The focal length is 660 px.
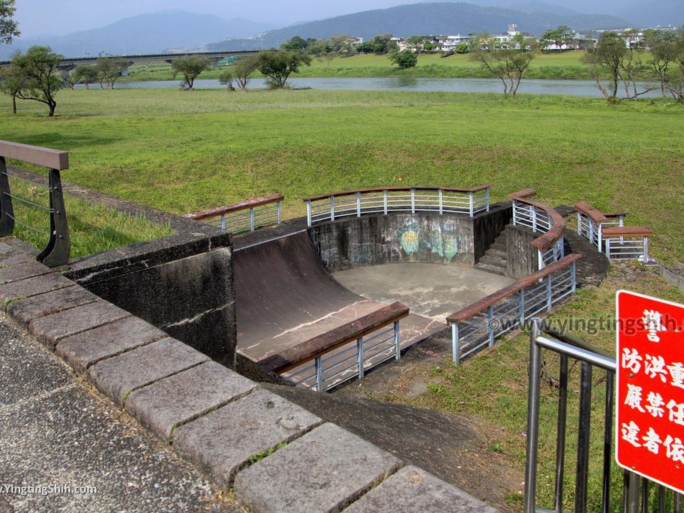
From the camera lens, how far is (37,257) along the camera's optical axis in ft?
15.8

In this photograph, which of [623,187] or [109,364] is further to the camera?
[623,187]

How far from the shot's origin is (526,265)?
12.9m

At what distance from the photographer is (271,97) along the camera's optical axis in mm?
52375

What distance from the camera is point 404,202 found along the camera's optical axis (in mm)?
16281

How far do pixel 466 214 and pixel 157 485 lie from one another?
12.3m

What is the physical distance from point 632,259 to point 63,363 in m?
10.3

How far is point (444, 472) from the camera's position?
4.32 meters

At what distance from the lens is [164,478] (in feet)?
8.17

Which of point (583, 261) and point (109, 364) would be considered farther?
point (583, 261)

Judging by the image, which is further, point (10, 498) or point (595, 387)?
point (595, 387)

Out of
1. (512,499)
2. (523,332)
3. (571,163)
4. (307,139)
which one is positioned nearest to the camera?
(512,499)

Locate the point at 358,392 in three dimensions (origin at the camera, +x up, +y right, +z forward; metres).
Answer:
(-1.42, 0.18, 6.89)

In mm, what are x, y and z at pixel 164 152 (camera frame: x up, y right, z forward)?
(3386, -5781, 21531)

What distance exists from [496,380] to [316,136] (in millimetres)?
17173

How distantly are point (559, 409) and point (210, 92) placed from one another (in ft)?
211

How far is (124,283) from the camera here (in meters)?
4.95

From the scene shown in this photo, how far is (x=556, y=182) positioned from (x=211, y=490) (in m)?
16.8

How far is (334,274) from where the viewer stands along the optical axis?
549 inches

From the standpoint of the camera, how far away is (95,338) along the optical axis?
359cm

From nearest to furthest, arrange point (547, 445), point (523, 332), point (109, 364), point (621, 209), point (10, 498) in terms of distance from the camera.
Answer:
point (10, 498) < point (109, 364) < point (547, 445) < point (523, 332) < point (621, 209)

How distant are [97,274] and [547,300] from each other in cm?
603

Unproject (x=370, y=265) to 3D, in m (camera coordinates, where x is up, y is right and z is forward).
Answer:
(-0.19, 0.62, 14.49)
